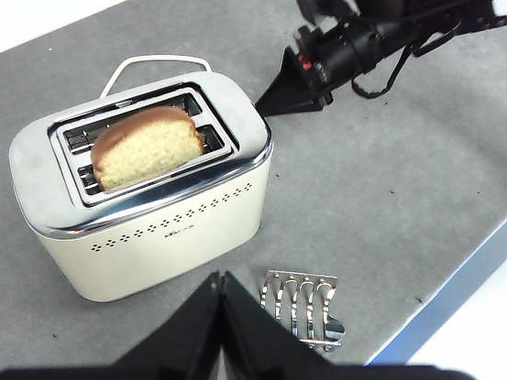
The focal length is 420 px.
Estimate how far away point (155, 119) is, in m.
0.373
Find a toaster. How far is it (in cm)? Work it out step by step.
Pixel: (118, 241)
Edge pixels: (43, 244), (253, 107)
Span in pixels = √((253 − 43)² + (244 − 107)²) = 251 px
True span ≈ 24.2 cm
Depth = focal length × true span ÷ span in pixels = 420 × 24.2 ÷ 251 = 40.5 cm
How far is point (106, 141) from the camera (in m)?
0.367
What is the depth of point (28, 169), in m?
0.380
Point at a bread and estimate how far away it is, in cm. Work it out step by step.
Pixel: (147, 145)
Edge pixels: (92, 164), (194, 126)
Span in pixels = √((194 − 92)² + (164 − 126)²) = 109 px
True span ≈ 9.8 cm
Depth = focal length × true span ÷ span in pixels = 420 × 9.8 ÷ 109 = 37.8 cm
